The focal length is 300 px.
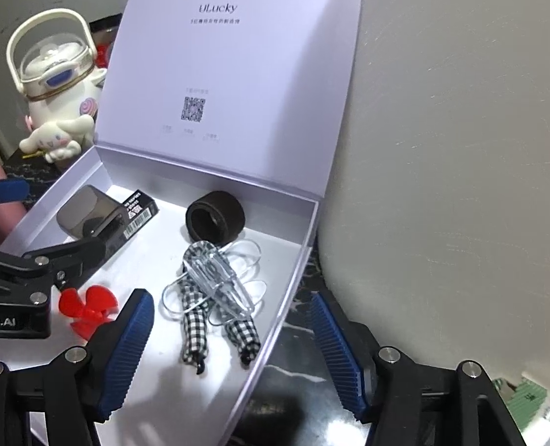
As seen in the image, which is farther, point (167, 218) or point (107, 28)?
point (107, 28)

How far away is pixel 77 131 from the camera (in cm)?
22.9

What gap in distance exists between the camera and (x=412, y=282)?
158 mm

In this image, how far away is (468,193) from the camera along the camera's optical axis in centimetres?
11.4

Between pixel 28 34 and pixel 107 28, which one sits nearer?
pixel 107 28

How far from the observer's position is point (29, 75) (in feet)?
0.63

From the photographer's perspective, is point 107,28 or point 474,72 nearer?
point 474,72

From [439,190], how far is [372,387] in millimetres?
98

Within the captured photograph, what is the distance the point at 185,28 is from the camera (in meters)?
0.21

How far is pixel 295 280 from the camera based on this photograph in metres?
0.18

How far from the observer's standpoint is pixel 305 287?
0.23m

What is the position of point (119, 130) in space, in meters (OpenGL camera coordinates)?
(-0.140, 0.084, -0.240)

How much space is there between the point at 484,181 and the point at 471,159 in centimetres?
1.1

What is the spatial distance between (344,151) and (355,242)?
0.06 metres

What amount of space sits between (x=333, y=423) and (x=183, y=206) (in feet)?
0.73

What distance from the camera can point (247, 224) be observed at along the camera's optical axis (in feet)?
0.84

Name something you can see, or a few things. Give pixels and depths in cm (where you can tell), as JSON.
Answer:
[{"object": "open lavender box", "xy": [289, 281]}, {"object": "red plastic propeller", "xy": [87, 304]}, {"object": "black ring", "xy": [215, 219]}, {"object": "smoky translucent case", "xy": [87, 213], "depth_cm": 20.1}, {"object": "cream character kettle bottle", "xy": [57, 100], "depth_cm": 21.4}]

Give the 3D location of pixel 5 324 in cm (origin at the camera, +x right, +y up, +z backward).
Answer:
(-10.4, -4.2, -7.8)
